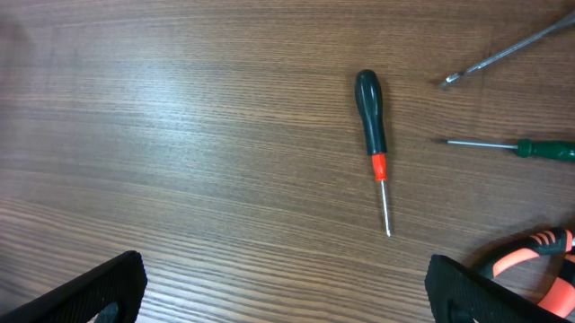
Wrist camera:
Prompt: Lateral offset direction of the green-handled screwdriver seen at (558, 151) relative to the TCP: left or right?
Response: right

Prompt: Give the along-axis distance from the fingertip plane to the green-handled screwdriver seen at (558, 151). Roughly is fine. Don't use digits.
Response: one hundred thirty-seven millimetres

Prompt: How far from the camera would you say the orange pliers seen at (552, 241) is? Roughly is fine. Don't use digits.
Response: two hundred twenty-two millimetres

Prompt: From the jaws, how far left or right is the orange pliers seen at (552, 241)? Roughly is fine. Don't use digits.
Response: two hundred five millimetres right

